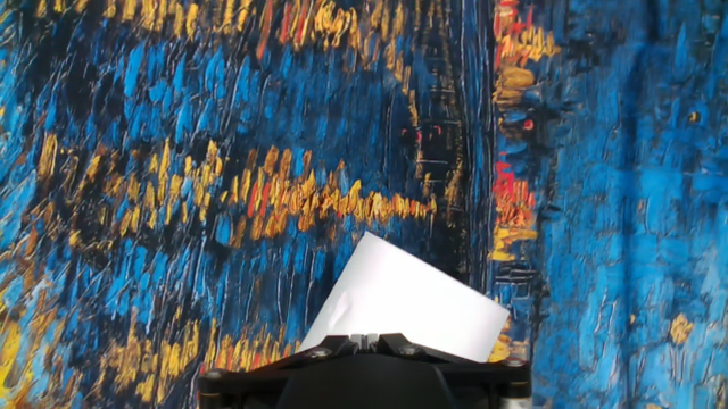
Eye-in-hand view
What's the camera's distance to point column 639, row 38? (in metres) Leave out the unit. 0.443
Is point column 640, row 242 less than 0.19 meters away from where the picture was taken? No
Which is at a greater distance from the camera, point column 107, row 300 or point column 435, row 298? point column 107, row 300
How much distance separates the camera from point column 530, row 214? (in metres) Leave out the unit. 0.432
